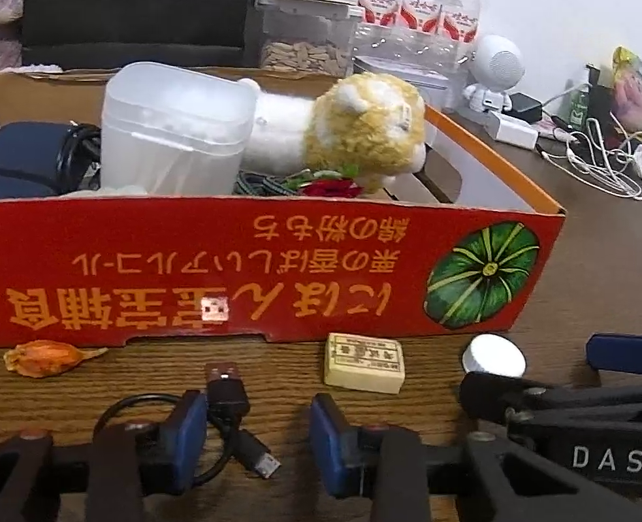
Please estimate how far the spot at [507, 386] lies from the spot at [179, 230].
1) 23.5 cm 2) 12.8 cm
2)
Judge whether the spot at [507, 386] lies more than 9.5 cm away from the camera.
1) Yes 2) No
1)
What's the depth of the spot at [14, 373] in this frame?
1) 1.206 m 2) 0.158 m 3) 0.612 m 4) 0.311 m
2)
